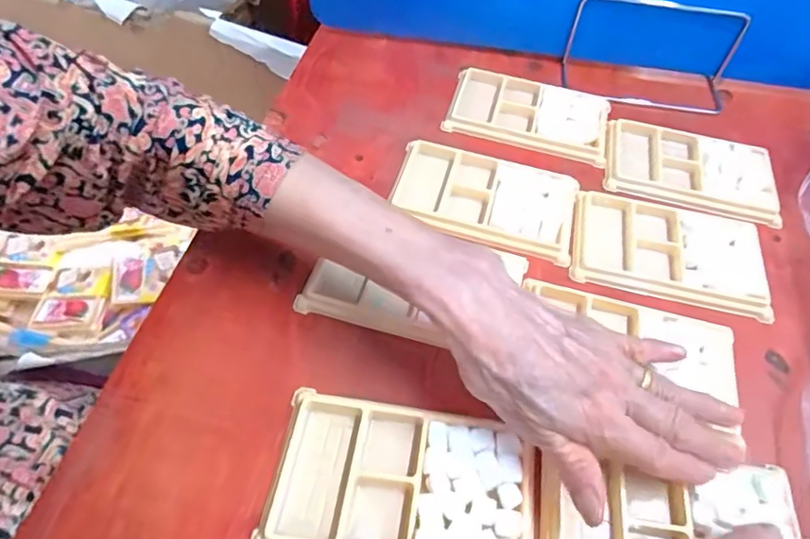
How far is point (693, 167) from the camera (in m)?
0.442
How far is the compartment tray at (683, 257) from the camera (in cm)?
39.4
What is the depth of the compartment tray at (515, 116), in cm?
47.1
